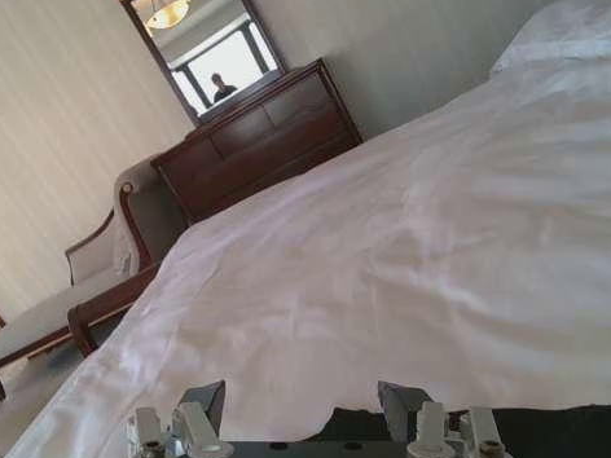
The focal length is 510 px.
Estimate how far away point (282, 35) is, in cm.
310.7
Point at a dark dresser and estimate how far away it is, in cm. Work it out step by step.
Pixel: (291, 126)
Edge pixels: (171, 187), (341, 99)
Size in the image = sqrt((341 - 171)^2 + (187 - 99)^2) = 191 px
Real size: about 112.5 cm
Distance from the camera = focal length * real size / size in the image = 510 * 112.5 / 191 = 300.4 cm
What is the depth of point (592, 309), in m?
0.38
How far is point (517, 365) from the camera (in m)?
0.38
